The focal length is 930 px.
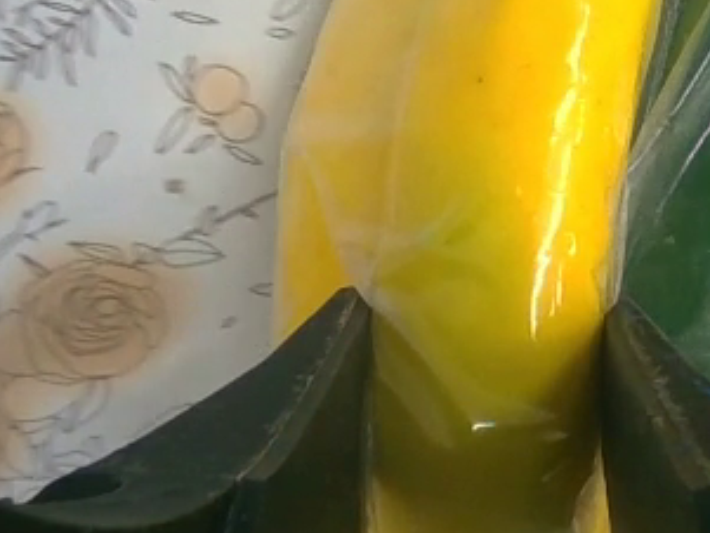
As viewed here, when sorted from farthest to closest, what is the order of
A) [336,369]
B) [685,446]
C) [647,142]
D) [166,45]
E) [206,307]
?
[206,307] → [166,45] → [647,142] → [336,369] → [685,446]

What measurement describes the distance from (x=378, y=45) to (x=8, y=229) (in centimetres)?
8.8

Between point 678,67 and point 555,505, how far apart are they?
0.067 meters

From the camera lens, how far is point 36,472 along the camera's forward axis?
20.5 centimetres

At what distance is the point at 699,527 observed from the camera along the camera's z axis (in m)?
0.067

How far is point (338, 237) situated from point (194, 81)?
2.35 inches

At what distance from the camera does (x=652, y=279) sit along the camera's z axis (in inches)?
5.61

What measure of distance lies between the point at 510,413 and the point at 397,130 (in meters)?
0.041

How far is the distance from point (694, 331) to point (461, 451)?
1.76 inches

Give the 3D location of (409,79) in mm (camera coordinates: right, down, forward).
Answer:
(7, -25, 124)

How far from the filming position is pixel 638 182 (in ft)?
0.454

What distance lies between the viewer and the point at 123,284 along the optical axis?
0.193m

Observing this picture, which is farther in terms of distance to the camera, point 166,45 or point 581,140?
point 166,45

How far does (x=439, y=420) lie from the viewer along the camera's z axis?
0.129 m

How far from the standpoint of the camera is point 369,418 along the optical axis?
0.131 meters

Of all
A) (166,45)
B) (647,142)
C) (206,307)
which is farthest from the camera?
(206,307)

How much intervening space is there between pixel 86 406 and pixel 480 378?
106 millimetres

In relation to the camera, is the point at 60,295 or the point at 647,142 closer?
the point at 647,142

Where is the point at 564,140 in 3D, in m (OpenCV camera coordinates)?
(0.027, -0.016, 0.116)

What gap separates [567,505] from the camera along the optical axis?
0.439 ft

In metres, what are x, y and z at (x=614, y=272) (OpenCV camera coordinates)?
(0.036, 0.001, 0.125)

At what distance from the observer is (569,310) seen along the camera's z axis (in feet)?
0.394

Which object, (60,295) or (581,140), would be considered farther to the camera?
(60,295)
